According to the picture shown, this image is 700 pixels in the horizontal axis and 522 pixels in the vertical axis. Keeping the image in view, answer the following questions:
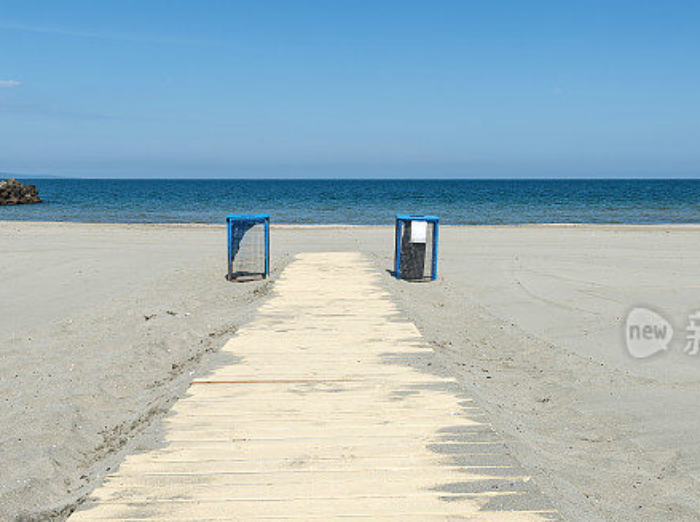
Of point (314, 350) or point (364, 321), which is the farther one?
point (364, 321)

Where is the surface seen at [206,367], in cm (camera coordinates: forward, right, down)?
(591, -106, 80)

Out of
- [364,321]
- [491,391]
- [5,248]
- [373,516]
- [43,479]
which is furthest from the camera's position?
[5,248]

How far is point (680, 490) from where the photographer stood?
431 cm

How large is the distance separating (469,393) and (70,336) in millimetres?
5203

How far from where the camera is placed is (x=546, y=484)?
3795mm

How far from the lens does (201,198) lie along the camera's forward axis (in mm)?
66327

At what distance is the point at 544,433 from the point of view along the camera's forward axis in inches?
208

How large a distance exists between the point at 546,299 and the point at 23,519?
29.5 feet

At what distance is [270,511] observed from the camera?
10.8 feet

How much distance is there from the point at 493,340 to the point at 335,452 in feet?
15.8

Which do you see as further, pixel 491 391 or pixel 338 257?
pixel 338 257

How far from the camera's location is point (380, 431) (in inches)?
171

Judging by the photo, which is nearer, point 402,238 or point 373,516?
point 373,516

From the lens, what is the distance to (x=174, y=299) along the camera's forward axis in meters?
11.2

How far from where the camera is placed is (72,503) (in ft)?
12.2

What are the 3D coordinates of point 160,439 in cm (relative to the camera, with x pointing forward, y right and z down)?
(424, -102, 96)

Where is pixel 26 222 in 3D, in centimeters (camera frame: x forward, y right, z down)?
(2840, -1137, -130)

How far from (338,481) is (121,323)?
20.7 feet

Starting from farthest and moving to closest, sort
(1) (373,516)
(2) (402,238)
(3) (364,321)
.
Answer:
(2) (402,238) → (3) (364,321) → (1) (373,516)

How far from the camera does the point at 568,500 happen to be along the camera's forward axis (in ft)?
12.6

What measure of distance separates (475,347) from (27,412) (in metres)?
4.37

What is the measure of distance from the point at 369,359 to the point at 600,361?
266 centimetres
